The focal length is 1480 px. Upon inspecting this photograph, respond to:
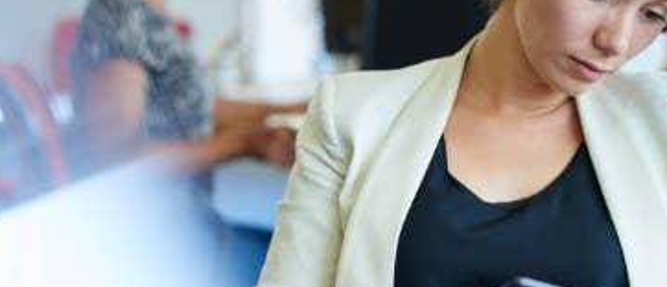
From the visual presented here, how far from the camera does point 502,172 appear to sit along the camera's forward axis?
1.29 m

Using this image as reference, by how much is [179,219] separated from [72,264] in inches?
13.9

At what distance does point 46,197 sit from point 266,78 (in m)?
1.57

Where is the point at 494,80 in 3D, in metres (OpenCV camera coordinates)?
(0.14, -0.06, 1.32)

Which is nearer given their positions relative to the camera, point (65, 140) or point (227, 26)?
point (65, 140)

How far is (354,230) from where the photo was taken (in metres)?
1.26

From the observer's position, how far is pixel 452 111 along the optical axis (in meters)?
1.32

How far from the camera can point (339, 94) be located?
1.31 metres

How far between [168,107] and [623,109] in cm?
141

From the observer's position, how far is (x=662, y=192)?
1.25 m

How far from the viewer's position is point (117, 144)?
2.53 metres

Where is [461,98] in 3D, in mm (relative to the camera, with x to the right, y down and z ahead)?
(115, -41, 1332)

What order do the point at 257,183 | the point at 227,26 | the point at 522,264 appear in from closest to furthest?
the point at 522,264
the point at 257,183
the point at 227,26

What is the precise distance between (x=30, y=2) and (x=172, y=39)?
1.59ft

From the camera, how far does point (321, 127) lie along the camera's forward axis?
51.2 inches

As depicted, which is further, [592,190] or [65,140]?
[65,140]

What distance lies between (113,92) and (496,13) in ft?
4.19

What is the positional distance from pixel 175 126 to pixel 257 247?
0.30 metres

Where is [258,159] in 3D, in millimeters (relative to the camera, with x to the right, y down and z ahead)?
(-122, 26, 2440)

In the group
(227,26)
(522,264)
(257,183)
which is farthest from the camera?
(227,26)

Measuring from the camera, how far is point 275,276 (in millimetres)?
1303

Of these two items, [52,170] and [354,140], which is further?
[52,170]

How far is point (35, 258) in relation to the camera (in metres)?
2.21
